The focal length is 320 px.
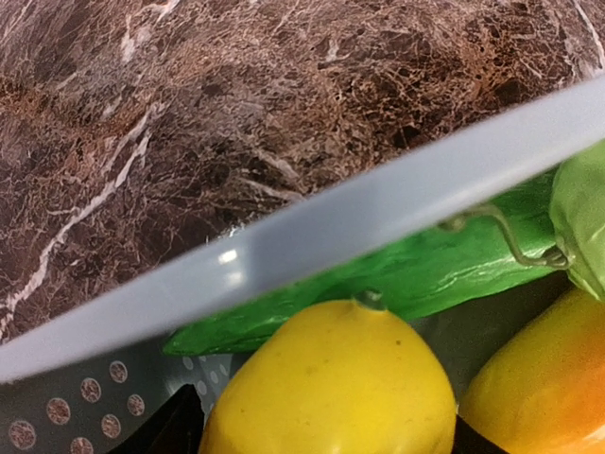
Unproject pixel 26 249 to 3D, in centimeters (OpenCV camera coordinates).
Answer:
(-14.6, 1.2, 13.5)

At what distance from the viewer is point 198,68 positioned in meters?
0.113

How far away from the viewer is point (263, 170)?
11.1cm

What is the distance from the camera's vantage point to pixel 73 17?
124 mm

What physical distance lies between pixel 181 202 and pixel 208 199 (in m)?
0.011

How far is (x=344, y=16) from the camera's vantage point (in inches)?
4.05

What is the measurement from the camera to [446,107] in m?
0.099

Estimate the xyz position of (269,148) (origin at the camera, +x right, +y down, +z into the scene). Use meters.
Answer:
(-0.008, -0.027, 0.110)

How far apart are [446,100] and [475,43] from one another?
29 mm

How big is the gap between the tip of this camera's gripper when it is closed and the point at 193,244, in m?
0.067

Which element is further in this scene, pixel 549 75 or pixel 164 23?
pixel 164 23

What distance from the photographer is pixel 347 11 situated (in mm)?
103

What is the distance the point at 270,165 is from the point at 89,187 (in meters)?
0.085

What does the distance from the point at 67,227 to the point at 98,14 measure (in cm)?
11.0

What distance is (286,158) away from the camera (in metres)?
0.109

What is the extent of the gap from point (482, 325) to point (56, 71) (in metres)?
0.230

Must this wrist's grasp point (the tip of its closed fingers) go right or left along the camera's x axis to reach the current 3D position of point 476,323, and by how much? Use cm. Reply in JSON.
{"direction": "right", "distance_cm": 6.3}

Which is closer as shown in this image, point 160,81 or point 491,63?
point 491,63

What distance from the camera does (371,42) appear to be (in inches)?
4.02

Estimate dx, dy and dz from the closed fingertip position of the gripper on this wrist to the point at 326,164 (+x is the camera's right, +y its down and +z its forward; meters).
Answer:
(0.008, -0.075, 0.015)

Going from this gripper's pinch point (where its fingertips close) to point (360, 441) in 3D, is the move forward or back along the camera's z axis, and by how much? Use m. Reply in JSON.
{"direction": "back", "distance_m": 0.042}

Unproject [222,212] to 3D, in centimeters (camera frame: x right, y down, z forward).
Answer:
(-2.6, -0.6, 11.4)

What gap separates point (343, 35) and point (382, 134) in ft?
0.133

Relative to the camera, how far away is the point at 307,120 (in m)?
0.108
